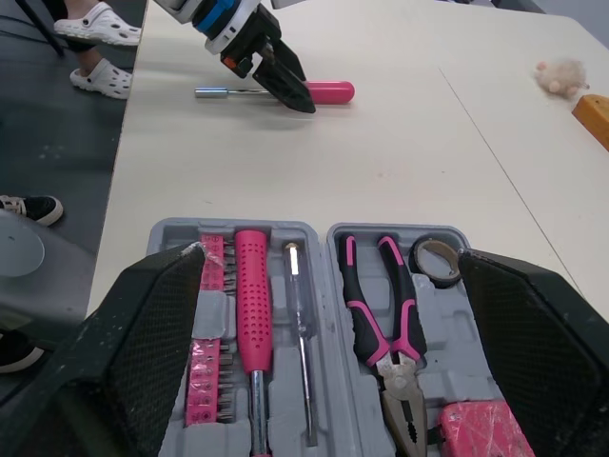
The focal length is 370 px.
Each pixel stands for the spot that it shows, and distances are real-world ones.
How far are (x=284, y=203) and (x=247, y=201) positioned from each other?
0.103ft

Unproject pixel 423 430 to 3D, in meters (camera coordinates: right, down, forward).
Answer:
(0.070, 0.116, 0.216)

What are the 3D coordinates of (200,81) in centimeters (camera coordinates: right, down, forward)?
(-11.6, -16.7, 40.9)

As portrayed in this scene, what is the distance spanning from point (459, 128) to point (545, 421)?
1.369 ft

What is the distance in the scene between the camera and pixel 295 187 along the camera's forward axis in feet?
1.084

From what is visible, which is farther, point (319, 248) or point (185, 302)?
point (319, 248)

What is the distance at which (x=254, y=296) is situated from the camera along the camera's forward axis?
0.802 feet

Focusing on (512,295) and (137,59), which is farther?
(137,59)

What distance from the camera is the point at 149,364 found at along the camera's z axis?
6.6cm

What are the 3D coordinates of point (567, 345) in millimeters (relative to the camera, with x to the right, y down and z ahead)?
(43, 19, 61)

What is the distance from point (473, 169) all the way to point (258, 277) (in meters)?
0.266

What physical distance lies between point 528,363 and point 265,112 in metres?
0.360

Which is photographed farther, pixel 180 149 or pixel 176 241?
pixel 180 149

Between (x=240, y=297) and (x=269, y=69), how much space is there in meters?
0.228

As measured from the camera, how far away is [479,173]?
1.263 ft

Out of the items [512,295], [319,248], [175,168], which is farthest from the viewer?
[175,168]

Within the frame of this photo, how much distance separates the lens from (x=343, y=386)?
0.723ft

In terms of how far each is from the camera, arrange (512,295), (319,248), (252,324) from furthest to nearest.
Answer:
(319,248) > (252,324) > (512,295)

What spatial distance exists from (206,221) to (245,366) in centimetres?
10.9

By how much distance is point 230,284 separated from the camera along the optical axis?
25.6 centimetres

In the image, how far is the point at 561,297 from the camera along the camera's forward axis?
67 millimetres

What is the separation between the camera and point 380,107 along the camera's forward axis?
0.425 metres

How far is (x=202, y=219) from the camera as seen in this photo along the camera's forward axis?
27.5cm
